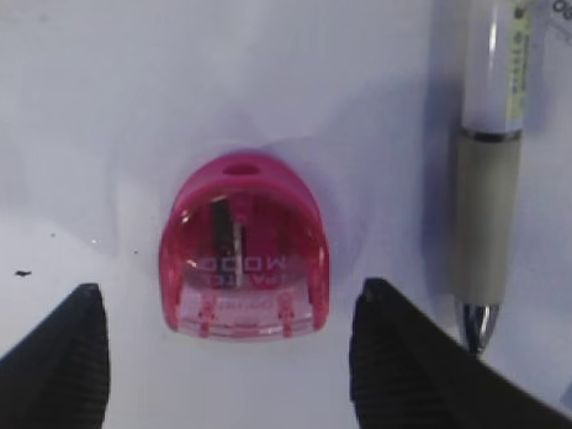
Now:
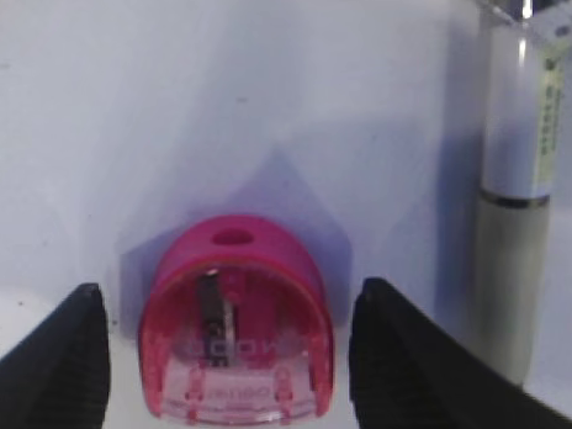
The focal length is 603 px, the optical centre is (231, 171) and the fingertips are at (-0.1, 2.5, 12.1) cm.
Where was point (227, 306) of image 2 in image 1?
[237, 227]
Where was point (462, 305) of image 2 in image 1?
[446, 234]
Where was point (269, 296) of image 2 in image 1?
[273, 218]
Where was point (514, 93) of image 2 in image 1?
[489, 39]
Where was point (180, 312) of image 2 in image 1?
[195, 233]
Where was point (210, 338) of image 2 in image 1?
[221, 256]
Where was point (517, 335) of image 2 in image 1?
[492, 259]
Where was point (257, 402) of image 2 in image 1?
[262, 318]
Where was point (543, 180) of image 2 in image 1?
[515, 116]
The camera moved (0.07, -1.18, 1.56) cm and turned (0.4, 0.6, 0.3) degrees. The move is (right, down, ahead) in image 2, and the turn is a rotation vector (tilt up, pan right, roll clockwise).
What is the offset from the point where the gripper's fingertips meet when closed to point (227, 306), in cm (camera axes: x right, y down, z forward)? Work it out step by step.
Match in image 1: (237, 227)
Lens distortion: small
With the camera's turn undone = (237, 227) rotated by (-0.4, -0.6, -0.3) degrees = (231, 231)
Disparity in y = 231 - 306 = -75 px
Pixels from centre = 231 - 171 = 60 px
Depth = (focal length × move down - pixels from centre × move ahead) / disparity = (603 × (-1.18) - 60 × 1.56) / (-75) = (-711.54 - 93.6) / (-75) = -805.14 / (-75) = 10.7 cm
Right of the camera = (x - centre x) × depth / focal length = (227 - 231) × 10.7 / 603 = -0.1 cm
Down from the camera = (y - centre y) × depth / focal length = (306 - 171) × 10.7 / 603 = 2.4 cm
From the fingertips = (right, down, depth) - fingertips = (-0.1, 2.4, 10.7) - (-0.1, 2.5, 12.1) = (0.0, -0.1, -1.4) cm
Between the fingers? yes
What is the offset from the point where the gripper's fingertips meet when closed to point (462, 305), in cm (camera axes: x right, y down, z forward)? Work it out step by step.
Match in image 1: (446, 234)
Lens distortion: small
With the camera's turn undone = (446, 234) rotated by (-0.4, -0.6, -0.3) degrees = (439, 237)
Disparity in y = 237 - 305 = -68 px
Pixels from centre = 237 - 171 = 66 px
Depth = (focal length × move down - pixels from centre × move ahead) / disparity = (603 × (-1.18) - 66 × 1.56) / (-68) = (-711.54 - 102.96) / (-68) = -814.5 / (-68) = 12.0 cm
Right of the camera = (x - centre x) × depth / focal length = (462 - 231) × 12.0 / 603 = 4.6 cm
Down from the camera = (y - centre y) × depth / focal length = (305 - 171) × 12.0 / 603 = 2.7 cm
From the fingertips = (right, down, depth) - fingertips = (4.6, 2.7, 12.0) - (-0.1, 2.5, 12.1) = (4.7, 0.2, -0.1) cm
Between the fingers? maybe
